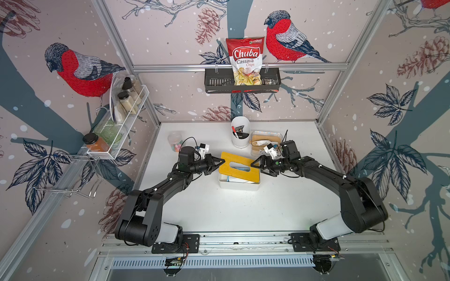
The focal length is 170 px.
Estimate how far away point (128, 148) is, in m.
0.954
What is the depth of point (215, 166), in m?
0.784
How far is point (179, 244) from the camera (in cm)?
67.2
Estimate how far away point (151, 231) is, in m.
0.434
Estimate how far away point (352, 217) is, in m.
0.453
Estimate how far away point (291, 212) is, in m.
0.846
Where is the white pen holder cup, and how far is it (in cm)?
(240, 125), 105.1 cm
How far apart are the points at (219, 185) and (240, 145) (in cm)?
29.2
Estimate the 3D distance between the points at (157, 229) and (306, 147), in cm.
94.9
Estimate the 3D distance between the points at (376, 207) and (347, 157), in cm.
61.9
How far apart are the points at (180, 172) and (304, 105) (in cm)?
96.7
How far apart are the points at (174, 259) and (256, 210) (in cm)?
41.8
